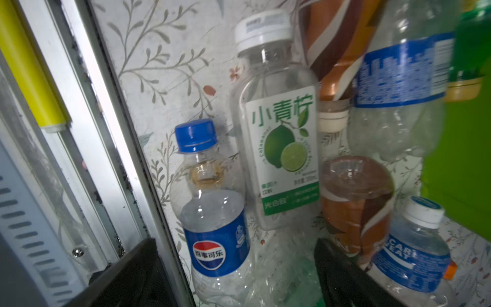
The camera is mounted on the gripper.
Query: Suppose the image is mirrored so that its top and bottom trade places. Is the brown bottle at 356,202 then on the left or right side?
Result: right
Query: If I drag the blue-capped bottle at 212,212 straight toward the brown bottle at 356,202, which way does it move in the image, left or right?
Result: right
